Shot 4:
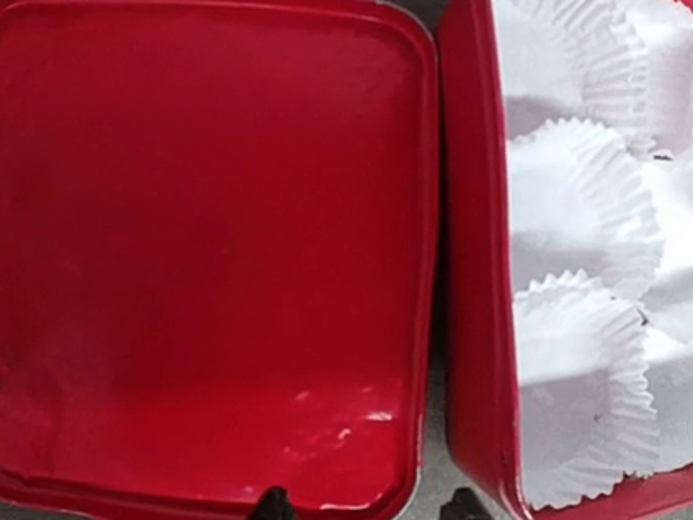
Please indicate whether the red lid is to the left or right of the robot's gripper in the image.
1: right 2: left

2

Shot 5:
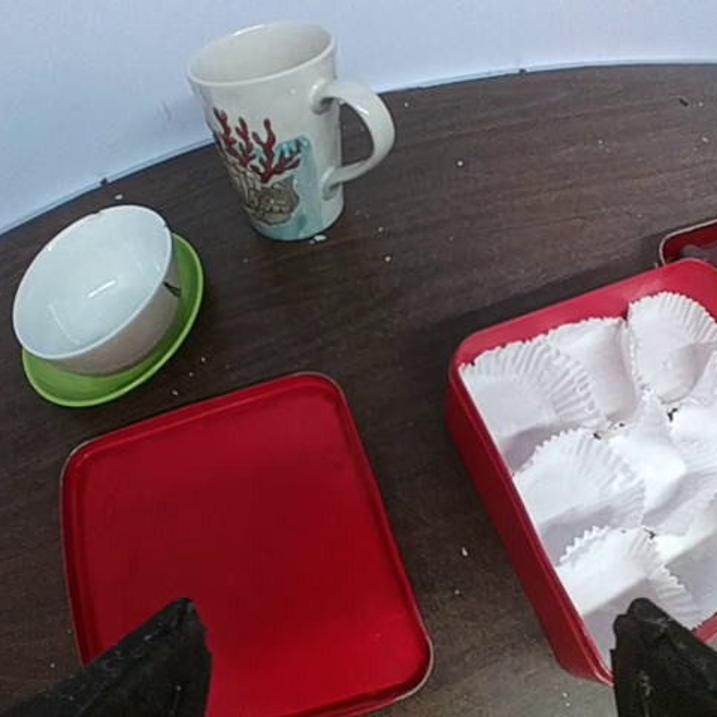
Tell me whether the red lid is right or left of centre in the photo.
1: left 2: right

1

